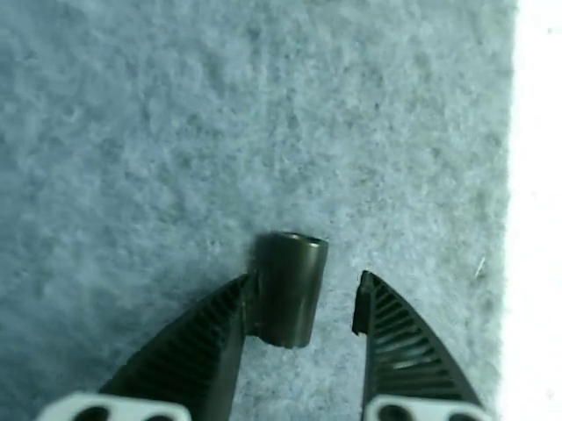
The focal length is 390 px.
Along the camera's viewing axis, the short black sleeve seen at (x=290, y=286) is 4.6 in out.
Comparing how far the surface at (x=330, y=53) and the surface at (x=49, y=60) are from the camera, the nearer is the surface at (x=49, y=60).
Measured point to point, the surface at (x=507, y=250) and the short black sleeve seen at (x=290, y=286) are 4.0 in apart.
